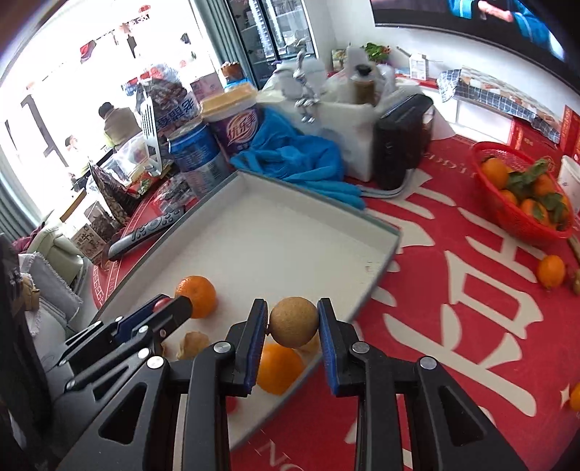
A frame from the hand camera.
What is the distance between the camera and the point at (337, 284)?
Its depth is about 18.1 cm.
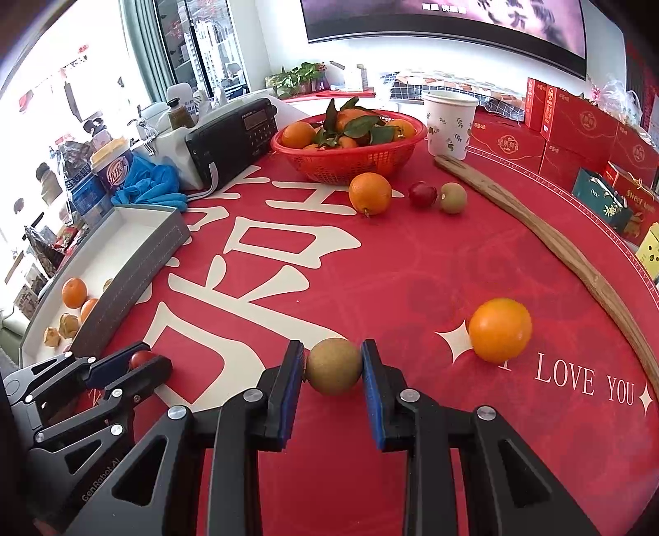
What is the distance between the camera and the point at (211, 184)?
Its depth is about 27.3 cm.
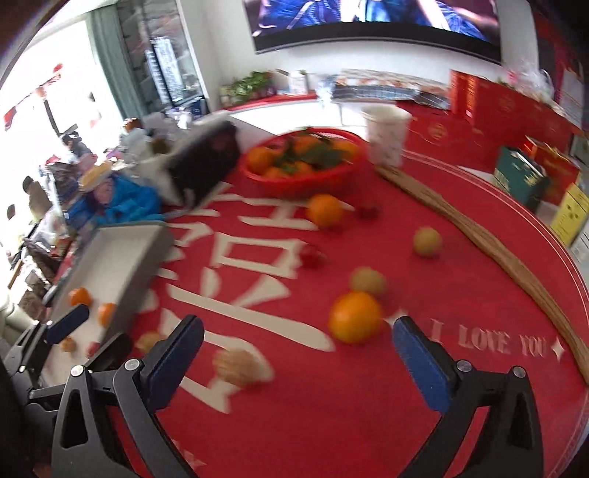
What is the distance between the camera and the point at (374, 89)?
Its depth is about 106.2 cm.
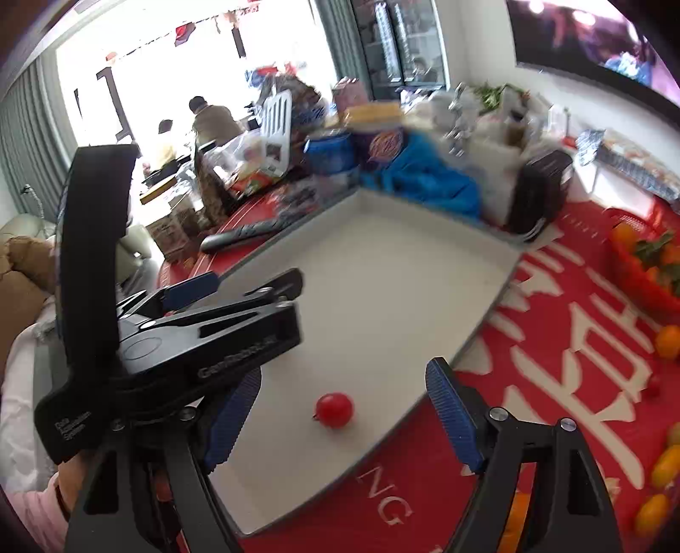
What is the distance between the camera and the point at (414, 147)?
Its depth is about 28.2 cm.
